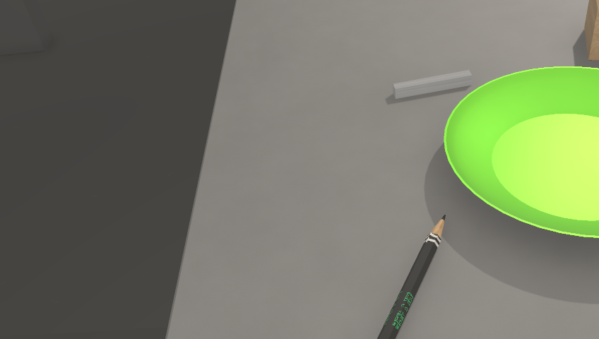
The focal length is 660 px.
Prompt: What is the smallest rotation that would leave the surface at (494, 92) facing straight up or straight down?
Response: ~36°

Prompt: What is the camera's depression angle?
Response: ~41°

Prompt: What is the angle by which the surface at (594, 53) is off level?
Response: ~90°

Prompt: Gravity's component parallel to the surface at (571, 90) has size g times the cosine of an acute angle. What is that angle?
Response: ~60°

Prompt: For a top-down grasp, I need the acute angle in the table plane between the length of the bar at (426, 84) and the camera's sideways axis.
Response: ~8°

